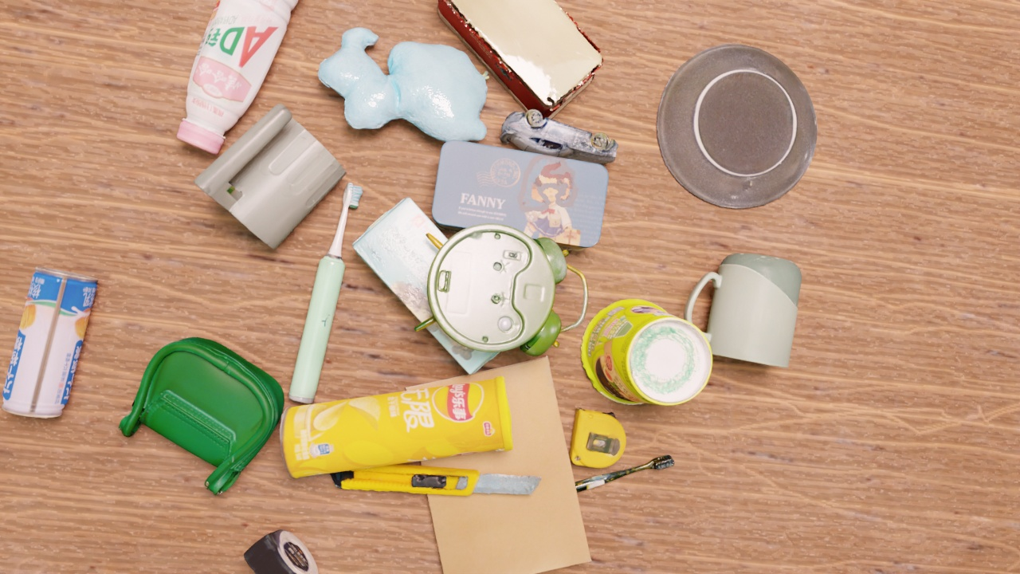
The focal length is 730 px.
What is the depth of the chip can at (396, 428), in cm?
70.3
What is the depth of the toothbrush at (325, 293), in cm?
72.9
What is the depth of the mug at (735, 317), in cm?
74.5
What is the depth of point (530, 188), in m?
0.703
